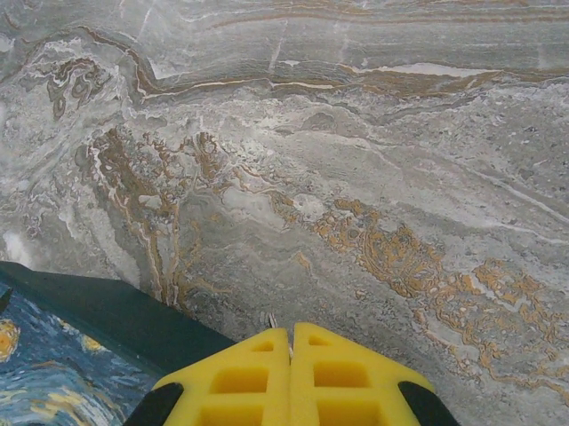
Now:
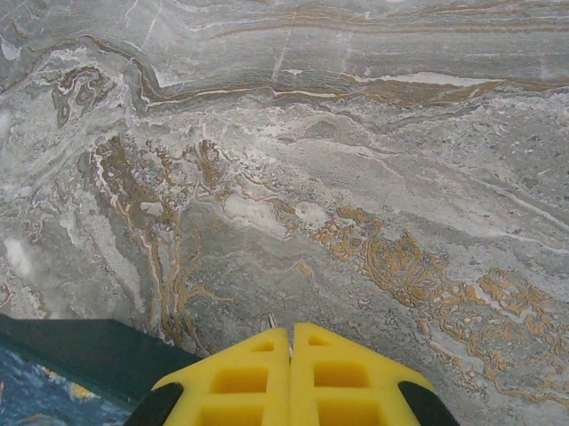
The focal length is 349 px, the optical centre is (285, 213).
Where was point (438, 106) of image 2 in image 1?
[436, 98]
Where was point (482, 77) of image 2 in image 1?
[479, 68]
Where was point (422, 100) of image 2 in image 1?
[420, 91]
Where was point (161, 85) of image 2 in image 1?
[157, 77]
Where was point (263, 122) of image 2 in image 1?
[260, 113]
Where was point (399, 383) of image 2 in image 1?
on the gripper
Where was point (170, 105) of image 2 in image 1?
[166, 97]
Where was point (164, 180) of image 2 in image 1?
[161, 173]
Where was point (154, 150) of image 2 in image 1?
[151, 143]
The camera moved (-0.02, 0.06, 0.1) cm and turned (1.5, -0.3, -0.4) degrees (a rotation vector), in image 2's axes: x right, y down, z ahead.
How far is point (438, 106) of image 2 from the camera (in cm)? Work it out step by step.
Same point in image 1: (436, 98)
Lens distortion: small
Without the rotation = (436, 98) rotated by (-1.5, 0.3, 0.4) degrees = (438, 109)
Disparity in y = 109 - 106 = 3 px, too small to triangulate
Depth by eye: about 17.4 cm
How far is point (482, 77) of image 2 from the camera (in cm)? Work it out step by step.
Same point in image 1: (479, 68)
Lens distortion: small
Without the rotation = (479, 68) rotated by (-1.5, 0.3, 0.4) degrees = (480, 80)
Disparity in y = 80 - 77 = 3 px, too small to triangulate
Depth by eye: about 17.3 cm
